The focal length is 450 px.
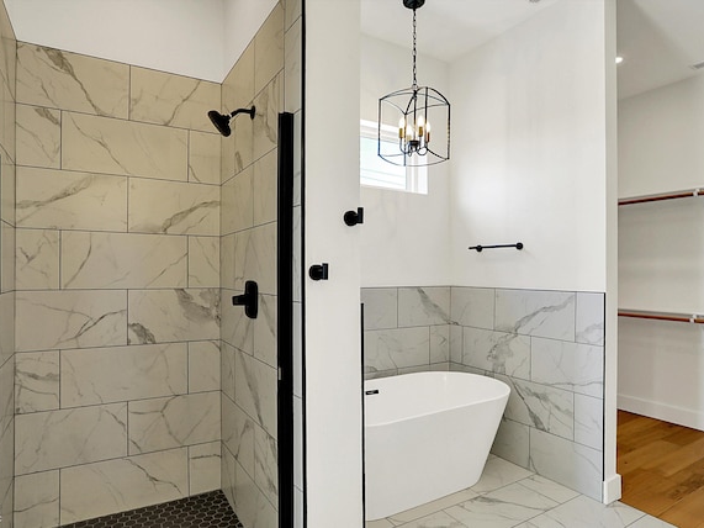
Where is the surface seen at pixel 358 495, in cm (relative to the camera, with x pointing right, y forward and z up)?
(2, 161, -84)

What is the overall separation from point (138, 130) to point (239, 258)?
882 millimetres

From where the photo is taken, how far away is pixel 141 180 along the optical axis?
2.33m

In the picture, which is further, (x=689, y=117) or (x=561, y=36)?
(x=689, y=117)

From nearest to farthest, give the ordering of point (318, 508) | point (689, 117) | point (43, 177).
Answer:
point (318, 508), point (43, 177), point (689, 117)

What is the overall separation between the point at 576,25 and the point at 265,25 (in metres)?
1.86

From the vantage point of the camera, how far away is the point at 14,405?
2.03 meters

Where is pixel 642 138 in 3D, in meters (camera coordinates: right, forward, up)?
(2.51, 3.81, 1.08)

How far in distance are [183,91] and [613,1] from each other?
2437 millimetres

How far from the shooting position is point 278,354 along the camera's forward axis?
1.63m

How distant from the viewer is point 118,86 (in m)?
2.28

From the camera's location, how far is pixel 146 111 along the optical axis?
234cm

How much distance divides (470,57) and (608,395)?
2533mm

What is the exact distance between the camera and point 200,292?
96.9 inches

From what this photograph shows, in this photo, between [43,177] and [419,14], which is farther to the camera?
[419,14]

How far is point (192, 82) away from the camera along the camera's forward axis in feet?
8.05

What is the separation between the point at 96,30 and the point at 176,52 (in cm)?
37

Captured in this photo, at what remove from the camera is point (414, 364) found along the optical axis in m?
3.27

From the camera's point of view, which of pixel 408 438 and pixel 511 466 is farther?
pixel 511 466

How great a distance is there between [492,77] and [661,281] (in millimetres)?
2220

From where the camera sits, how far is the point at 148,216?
234cm

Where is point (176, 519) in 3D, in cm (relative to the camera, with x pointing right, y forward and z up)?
(-84, 216, -124)

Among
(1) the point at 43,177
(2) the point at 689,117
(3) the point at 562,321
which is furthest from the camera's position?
(2) the point at 689,117
